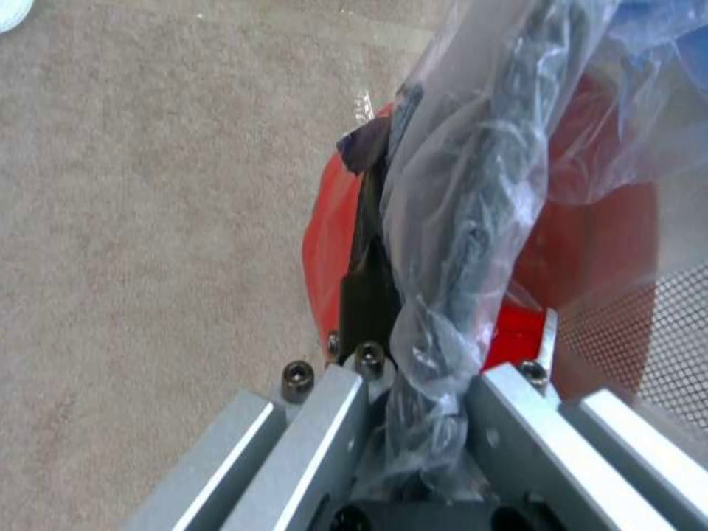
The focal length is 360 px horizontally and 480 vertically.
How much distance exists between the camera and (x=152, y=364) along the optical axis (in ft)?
1.19

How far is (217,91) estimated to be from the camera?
45.5cm

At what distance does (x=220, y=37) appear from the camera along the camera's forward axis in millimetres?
472

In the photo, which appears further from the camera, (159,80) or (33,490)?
(159,80)

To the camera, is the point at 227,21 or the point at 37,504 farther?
the point at 227,21

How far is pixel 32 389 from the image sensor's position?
0.32 meters

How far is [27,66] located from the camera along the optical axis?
1.193ft

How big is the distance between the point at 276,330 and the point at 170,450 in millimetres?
143

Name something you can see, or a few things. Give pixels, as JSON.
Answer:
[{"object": "bunched bag", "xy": [443, 311]}]

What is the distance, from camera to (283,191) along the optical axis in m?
0.47

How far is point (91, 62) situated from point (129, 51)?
40 mm

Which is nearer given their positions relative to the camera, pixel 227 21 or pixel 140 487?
pixel 140 487

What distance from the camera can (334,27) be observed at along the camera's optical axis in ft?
1.91

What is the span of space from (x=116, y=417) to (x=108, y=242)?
13.1 cm

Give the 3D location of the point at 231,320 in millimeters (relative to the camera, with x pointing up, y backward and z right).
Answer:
(-47, -410, -139)

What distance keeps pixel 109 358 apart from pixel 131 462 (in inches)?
3.05

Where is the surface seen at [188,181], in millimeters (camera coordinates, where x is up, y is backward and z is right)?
(73, -416, -191)

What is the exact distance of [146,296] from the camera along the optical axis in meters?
0.37
